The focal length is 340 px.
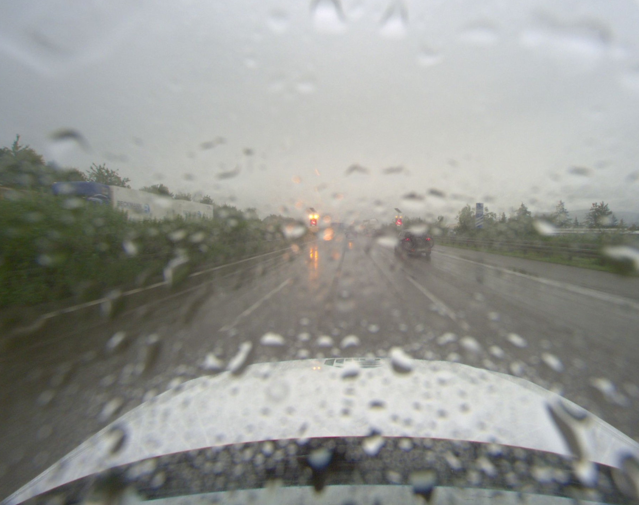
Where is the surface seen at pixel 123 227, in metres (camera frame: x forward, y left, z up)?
(10.51, 5.65, 0.77)

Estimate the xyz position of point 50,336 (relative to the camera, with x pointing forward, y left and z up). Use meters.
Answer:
(8.24, 5.86, -1.77)

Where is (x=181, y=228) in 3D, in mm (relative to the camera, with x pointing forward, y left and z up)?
(13683, 5231, 963)

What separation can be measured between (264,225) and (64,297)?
2223cm

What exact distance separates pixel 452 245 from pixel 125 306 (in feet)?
85.2

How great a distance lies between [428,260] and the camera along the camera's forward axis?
18.3 meters

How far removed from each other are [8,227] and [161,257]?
486 centimetres

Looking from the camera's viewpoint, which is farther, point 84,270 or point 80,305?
point 84,270

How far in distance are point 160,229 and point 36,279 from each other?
554 cm

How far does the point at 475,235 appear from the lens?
28.8 metres

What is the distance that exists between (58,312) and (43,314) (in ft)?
0.86

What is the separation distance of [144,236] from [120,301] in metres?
2.45

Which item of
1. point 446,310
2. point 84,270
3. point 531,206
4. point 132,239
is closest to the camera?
point 446,310

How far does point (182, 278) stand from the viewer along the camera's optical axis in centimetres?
1168

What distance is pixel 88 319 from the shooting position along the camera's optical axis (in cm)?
904

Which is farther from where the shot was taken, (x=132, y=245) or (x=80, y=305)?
(x=132, y=245)

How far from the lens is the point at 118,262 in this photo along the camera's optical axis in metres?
10.3

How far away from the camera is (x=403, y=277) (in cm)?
1850

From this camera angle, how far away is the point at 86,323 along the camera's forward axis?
8.86 meters

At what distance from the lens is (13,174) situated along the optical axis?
1201 inches

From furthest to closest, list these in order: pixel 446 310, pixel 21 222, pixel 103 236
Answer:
pixel 103 236 → pixel 21 222 → pixel 446 310

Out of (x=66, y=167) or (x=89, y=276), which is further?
(x=66, y=167)

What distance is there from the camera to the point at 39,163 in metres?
33.5
